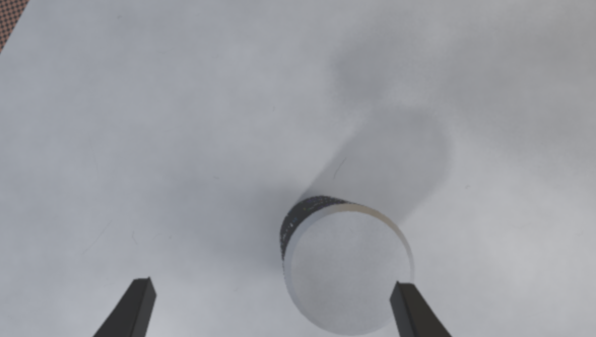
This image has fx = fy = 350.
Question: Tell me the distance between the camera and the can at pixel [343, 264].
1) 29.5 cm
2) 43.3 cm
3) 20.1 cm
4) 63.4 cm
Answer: 3

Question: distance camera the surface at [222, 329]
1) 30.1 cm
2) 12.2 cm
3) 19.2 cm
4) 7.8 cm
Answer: 1

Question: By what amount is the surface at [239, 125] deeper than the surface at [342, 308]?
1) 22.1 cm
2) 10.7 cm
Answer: 2

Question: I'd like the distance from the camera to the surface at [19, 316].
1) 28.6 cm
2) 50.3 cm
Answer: 1

